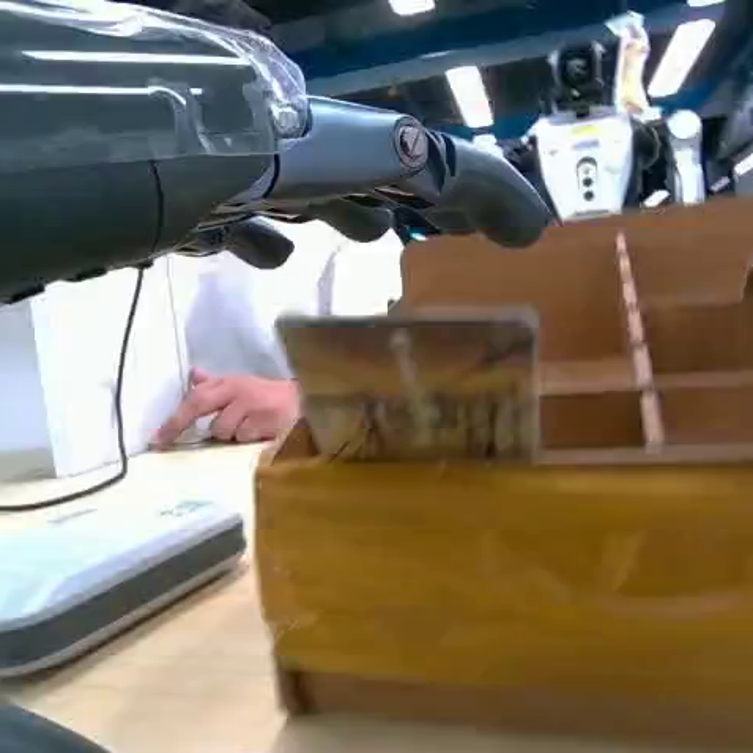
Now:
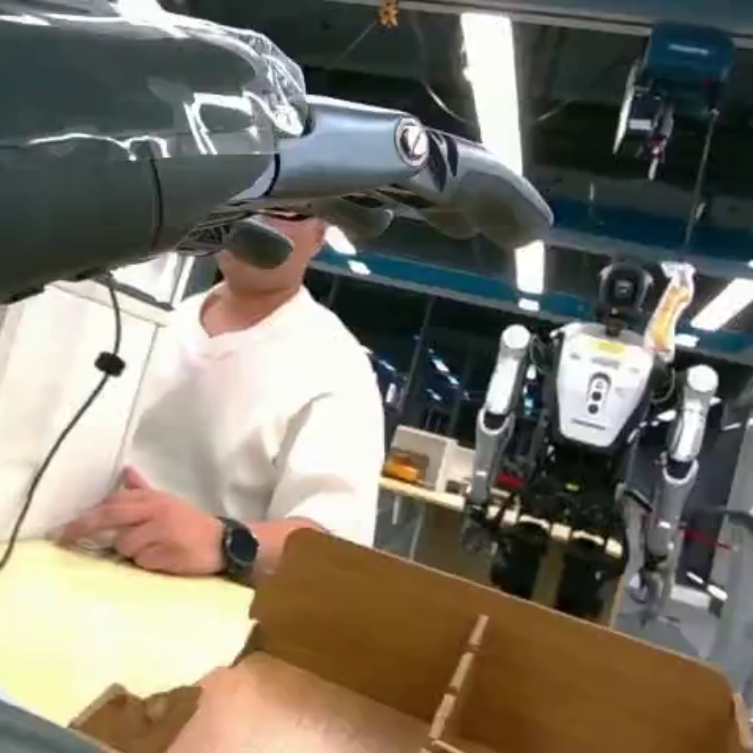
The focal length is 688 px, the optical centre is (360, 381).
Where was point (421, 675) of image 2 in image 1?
[582, 322]
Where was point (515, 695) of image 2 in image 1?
[677, 299]
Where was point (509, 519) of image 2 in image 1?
hidden
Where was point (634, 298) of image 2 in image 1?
[591, 73]
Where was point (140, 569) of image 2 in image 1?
[240, 443]
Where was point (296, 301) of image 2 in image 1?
hidden
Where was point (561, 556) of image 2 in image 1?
hidden
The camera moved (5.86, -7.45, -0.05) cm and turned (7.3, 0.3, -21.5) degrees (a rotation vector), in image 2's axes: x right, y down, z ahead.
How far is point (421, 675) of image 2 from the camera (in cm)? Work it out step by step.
In image 1: (582, 322)
Lens distortion: small
Without the rotation = (582, 322) rotated by (-7.3, -0.3, 21.5) degrees = (569, 493)
Parallax in y = 493 - 675 = -182 px
Pixels from centre = 493 - 381 = 112 px
Depth = (focal length * move down - pixels from centre * move ahead) / parallax = (688 * (-7.45) - 112 * (-0.05)) / (-182) = (-5125.6 - (-5.6)) / (-182) = -5120 / (-182) = 28.1 cm
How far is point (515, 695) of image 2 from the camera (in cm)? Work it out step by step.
In image 1: (677, 299)
Lens distortion: small
Without the rotation = (677, 299) rotated by (-7.3, -0.3, 21.5) degrees = (666, 506)
Parallax in y = 506 - 695 = -189 px
Pixels from centre = 506 - 381 = 125 px
Depth = (focal length * move down - pixels from centre * move ahead) / parallax = (688 * (-7.45) - 125 * (-0.05)) / (-189) = (-5125.6 - (-6.25)) / (-189) = -5119.35 / (-189) = 27.1 cm
